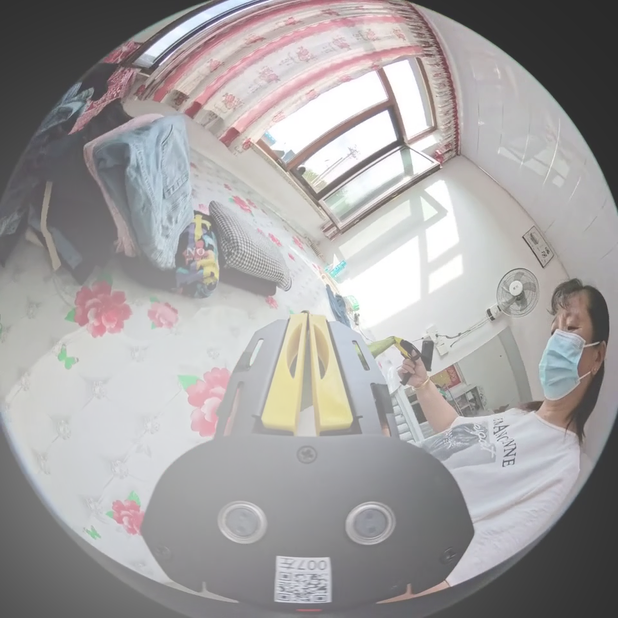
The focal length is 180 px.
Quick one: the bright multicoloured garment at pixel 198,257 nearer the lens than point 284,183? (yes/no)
yes
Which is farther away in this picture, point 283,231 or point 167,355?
point 283,231
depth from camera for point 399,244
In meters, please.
2.33 m
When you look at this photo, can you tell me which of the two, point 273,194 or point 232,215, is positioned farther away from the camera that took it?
point 273,194
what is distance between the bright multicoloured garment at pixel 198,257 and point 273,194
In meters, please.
1.89 m
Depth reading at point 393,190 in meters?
2.19 m
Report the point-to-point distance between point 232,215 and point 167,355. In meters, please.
0.64 m
